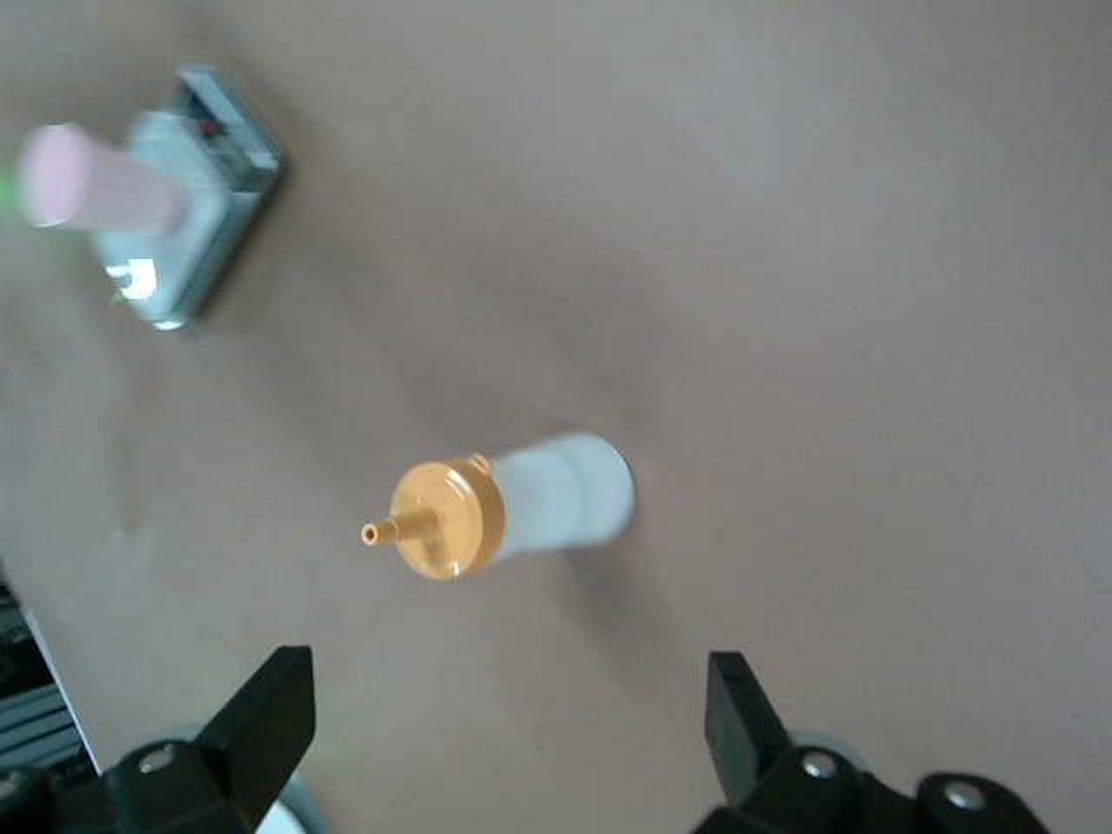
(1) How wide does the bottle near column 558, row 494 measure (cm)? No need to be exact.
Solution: 5 cm
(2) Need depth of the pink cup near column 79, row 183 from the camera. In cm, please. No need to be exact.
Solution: 51 cm
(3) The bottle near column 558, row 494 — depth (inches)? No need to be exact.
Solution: 14 in
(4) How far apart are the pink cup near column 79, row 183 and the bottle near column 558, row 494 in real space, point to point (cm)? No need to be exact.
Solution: 46 cm
